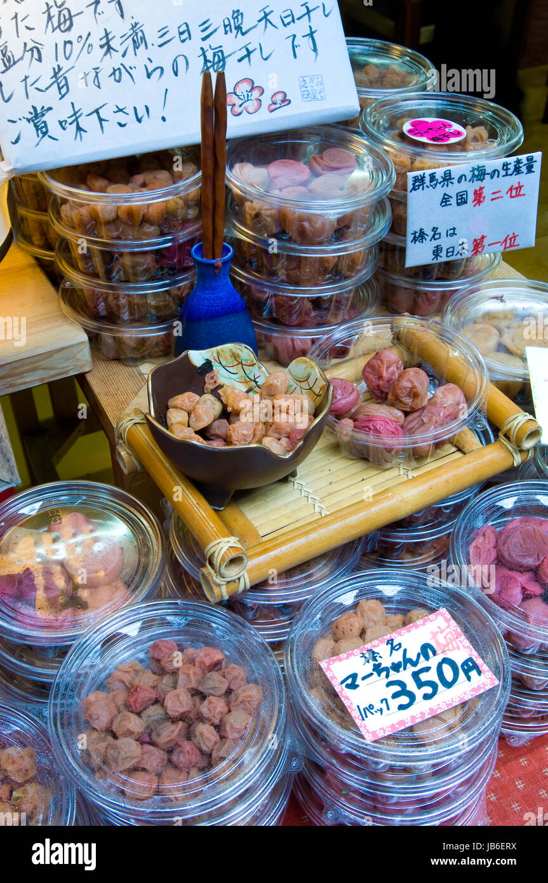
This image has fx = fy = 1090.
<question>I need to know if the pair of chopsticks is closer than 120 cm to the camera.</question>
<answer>yes</answer>
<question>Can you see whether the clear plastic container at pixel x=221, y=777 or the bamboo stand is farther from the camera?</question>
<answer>the bamboo stand</answer>
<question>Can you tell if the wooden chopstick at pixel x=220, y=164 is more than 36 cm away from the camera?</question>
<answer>yes</answer>
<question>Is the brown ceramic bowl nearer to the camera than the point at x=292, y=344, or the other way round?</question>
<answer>the brown ceramic bowl</answer>
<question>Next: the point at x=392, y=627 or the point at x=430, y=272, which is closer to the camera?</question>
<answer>the point at x=392, y=627</answer>
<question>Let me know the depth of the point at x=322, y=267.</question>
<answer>86.1 cm</answer>
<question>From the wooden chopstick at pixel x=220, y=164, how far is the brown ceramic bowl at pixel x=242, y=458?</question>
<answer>21.4 cm</answer>
